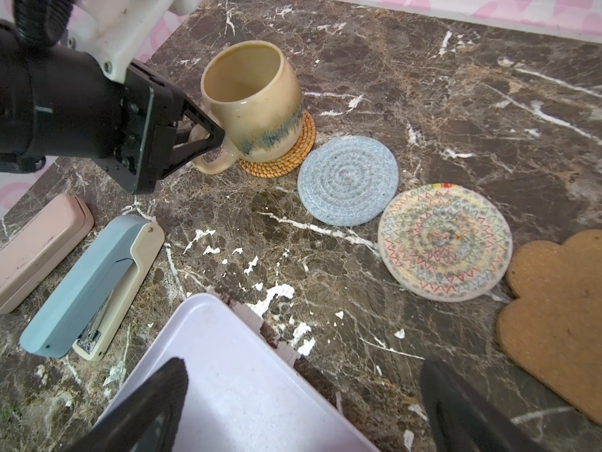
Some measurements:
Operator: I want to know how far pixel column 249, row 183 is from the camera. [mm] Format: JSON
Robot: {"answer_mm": 315}
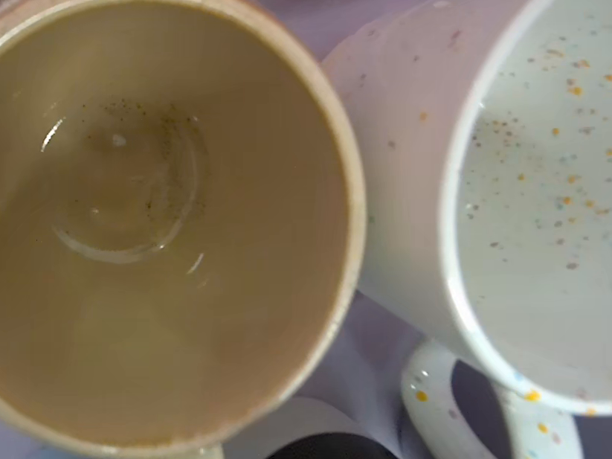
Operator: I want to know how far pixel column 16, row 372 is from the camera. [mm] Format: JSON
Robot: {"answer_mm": 89}
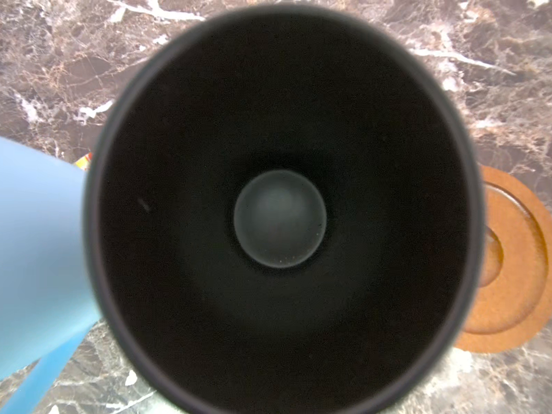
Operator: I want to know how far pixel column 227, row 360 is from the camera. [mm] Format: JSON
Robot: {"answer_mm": 64}
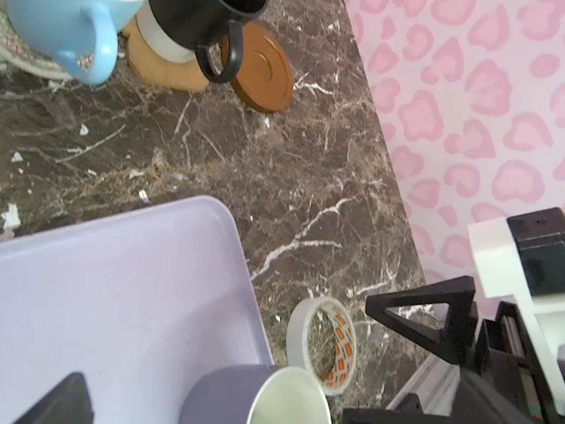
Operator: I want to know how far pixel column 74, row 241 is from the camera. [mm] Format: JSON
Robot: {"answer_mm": 271}
